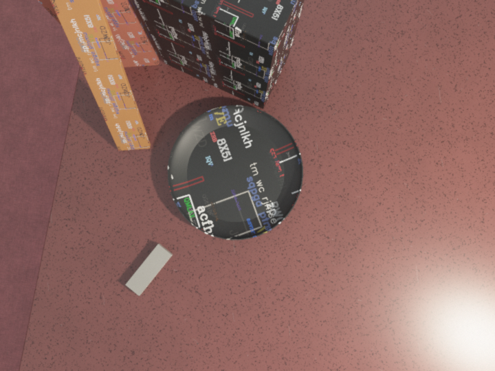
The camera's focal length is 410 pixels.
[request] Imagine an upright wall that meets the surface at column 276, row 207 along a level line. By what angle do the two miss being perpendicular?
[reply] about 28°
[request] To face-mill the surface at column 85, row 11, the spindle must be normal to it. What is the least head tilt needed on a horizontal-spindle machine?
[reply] about 30°
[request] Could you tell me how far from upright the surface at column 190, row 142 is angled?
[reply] about 61°
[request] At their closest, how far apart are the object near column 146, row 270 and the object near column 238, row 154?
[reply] about 47mm
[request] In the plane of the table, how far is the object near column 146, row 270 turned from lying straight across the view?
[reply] about 52°
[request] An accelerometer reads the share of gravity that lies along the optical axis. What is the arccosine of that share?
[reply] about 5°
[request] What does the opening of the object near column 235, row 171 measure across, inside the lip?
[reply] about 167mm
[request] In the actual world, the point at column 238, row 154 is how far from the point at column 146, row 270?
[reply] about 186mm
